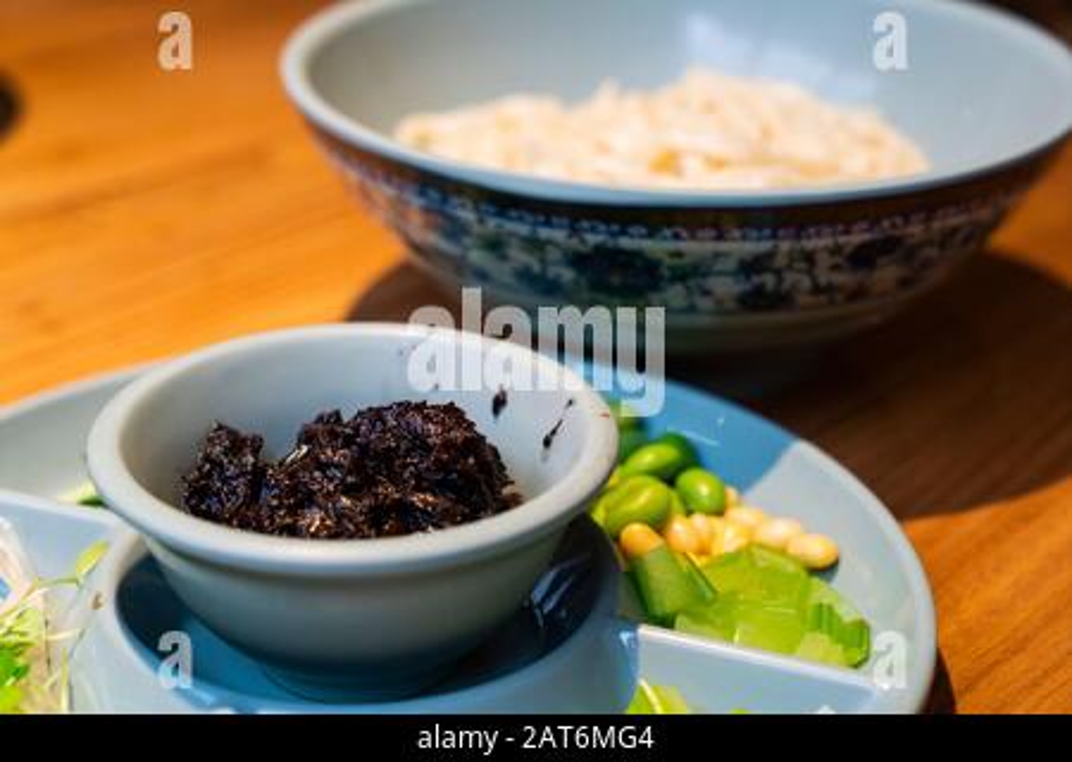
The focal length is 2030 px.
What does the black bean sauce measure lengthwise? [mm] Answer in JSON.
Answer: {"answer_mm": 63}
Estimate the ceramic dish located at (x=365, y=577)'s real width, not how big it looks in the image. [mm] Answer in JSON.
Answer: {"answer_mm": 93}
